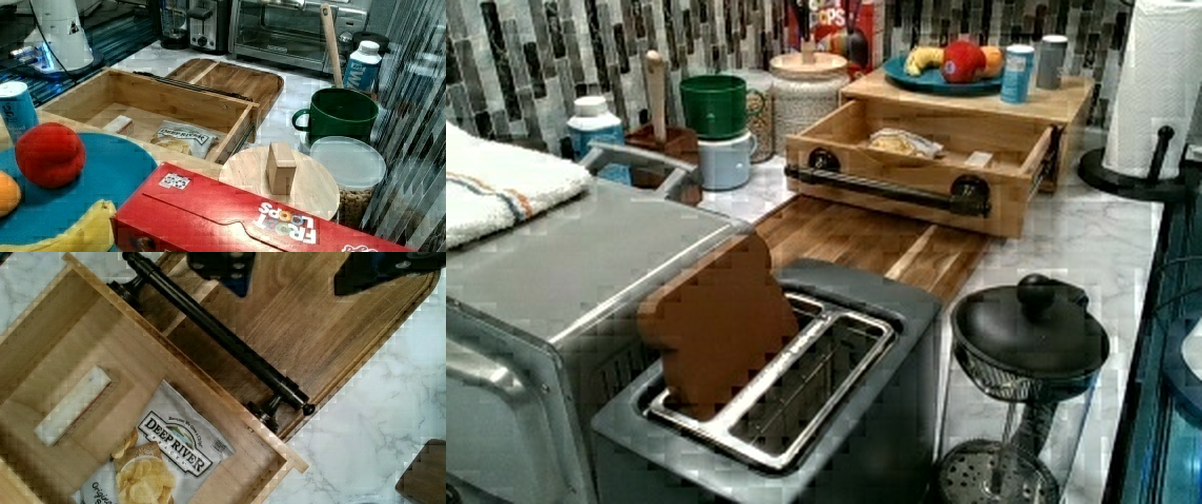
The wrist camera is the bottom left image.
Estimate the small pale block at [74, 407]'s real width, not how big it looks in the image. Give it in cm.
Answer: 2.8 cm.
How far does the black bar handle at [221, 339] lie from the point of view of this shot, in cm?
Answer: 38.7 cm.
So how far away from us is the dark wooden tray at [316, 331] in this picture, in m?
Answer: 0.451 m.
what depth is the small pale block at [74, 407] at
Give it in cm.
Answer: 41.5 cm.
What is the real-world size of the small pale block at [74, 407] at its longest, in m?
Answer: 0.114 m.
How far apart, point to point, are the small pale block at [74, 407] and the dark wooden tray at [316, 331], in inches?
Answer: 13.2 in.
